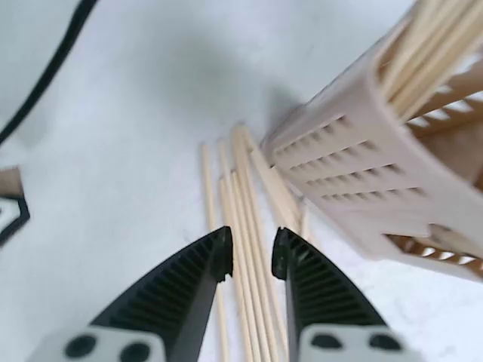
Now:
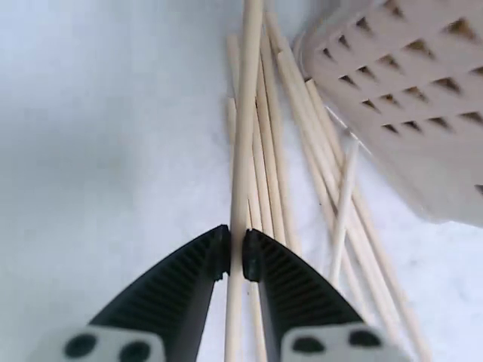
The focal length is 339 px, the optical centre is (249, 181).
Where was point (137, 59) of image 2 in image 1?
[160, 161]
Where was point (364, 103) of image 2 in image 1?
[307, 181]
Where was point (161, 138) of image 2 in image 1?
[176, 210]
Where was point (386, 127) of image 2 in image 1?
[323, 195]
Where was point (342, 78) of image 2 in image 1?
[292, 167]
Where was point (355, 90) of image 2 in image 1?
[300, 173]
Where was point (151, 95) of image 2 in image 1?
[169, 183]
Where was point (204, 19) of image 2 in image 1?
[202, 134]
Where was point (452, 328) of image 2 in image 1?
hidden
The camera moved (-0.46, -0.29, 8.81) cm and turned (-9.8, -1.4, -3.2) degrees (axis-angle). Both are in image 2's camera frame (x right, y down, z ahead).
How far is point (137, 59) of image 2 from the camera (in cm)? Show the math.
Same point in image 1: (160, 161)
Lens distortion: small
With the camera's turn undone = (160, 161) rotated by (9.8, 1.4, 3.2) degrees = (170, 97)
Parallax in y = 97 − 59 = 38 px
Pixels from centre = 97 − 181 = -84 px
Depth = (focal length × move down − pixels from centre × move ahead) ÷ parallax = (339 × (-0.29) − (-84) × 8.81) ÷ 38 = (-98.31 − (-740.04)) ÷ 38 = 641.73 ÷ 38 = 16.9 cm
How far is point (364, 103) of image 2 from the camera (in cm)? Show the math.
Same point in image 1: (307, 181)
Lens distortion: small
With the camera's turn undone = (307, 181) rotated by (9.8, 1.4, 3.2) degrees = (318, 126)
Parallax in x = 318 − 364 = -46 px
Pixels from centre = 318 − 249 = 69 px
Depth = (focal length × move right − pixels from centre × move ahead) ÷ parallax = (339 × (-0.46) − 69 × 8.81) ÷ (-46) = (-155.94 − 607.89) ÷ (-46) = -763.83 ÷ (-46) = 16.6 cm
